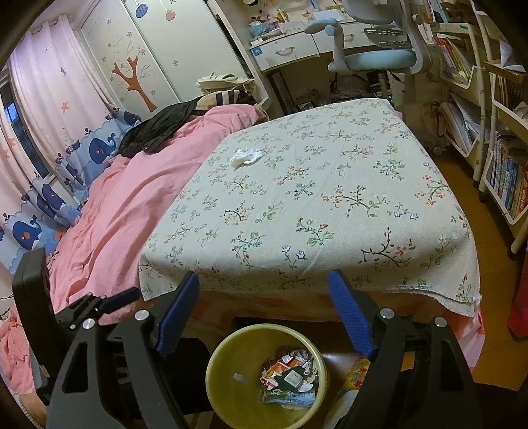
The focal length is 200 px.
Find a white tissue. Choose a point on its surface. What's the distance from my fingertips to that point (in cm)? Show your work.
Where the fingertips would meet: at (265, 278), depth: about 12.9 cm
White tissue: at (244, 157), depth: about 40.7 cm
Ahead = object depth - fingertip depth = 40.7 - 12.9 = 27.8 cm
Right of the fingertips: about -4.1 cm
Down from the fingertips: about -17.2 cm
Distance = sqrt(ahead^2 + right^2 + down^2) = sqrt(27.8^2 + (-4.1)^2 + (-17.2)^2) = 32.9 cm
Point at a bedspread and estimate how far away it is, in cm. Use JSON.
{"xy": [343, 189], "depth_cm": 23.7}
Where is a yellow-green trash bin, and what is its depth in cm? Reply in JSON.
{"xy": [233, 373], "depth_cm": 34.8}
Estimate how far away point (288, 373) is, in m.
0.365
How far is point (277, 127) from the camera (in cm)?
51.1
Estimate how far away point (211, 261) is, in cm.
25.3
